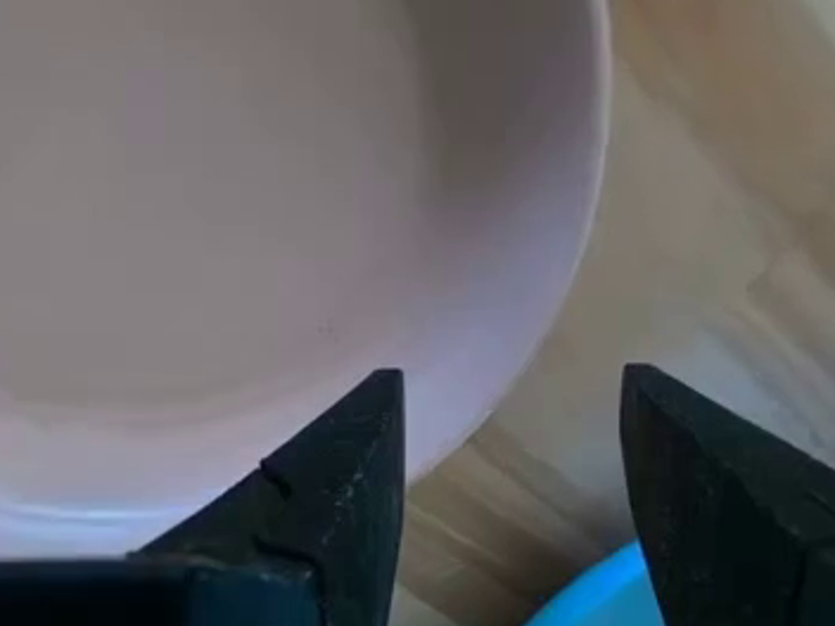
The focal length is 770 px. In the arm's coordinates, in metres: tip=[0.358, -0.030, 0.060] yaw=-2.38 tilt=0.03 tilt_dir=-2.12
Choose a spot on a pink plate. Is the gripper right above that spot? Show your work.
Pink plate: pixel (136, 103)
Going straight down, the gripper lands at: (483, 246)
Offset right in the picture ≈ -0.073 m
Offset up in the picture ≈ 0.032 m
Picture right, in the arm's axes = (cos(yaw), sin(yaw)) = (cos(-2.38), sin(-2.38)) = (-0.724, -0.690)
Picture up, in the arm's axes = (-sin(yaw), cos(yaw)) = (0.690, -0.724)
Move = offset right · picture right + offset up · picture up = -0.073 · (-0.724, -0.690) + 0.032 · (0.690, -0.724) = (0.075, 0.027) m
Goal = tip + move = (0.358, -0.030) + (0.075, 0.027) = (0.433, -0.003) m
Length of the move = √(0.075² + 0.027²) = 0.080 m
Lined up (within 0.02 m)? 0.080 ≥ 0.02, so no
